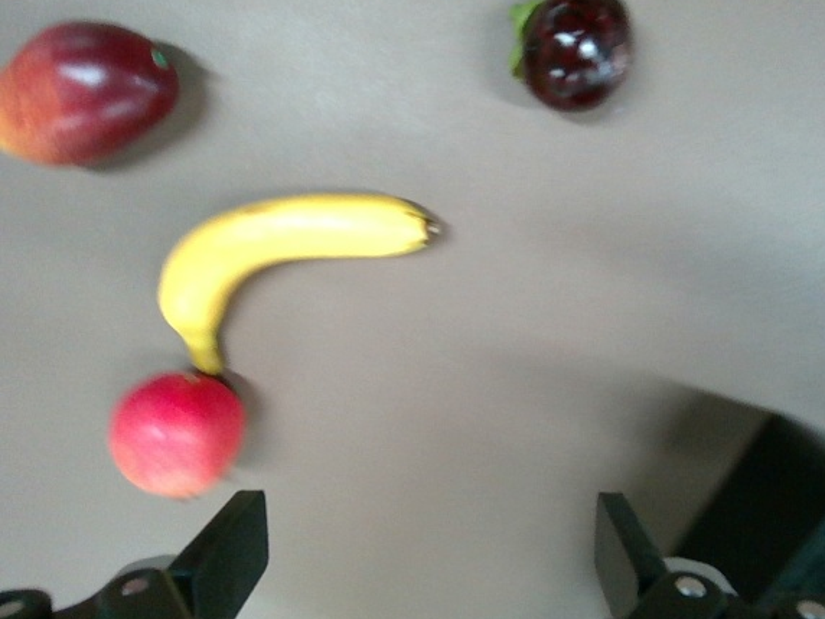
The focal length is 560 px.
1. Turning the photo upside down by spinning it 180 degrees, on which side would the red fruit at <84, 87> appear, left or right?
Right
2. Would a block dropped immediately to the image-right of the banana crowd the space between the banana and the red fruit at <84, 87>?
No
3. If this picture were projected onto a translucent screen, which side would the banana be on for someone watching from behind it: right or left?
Right
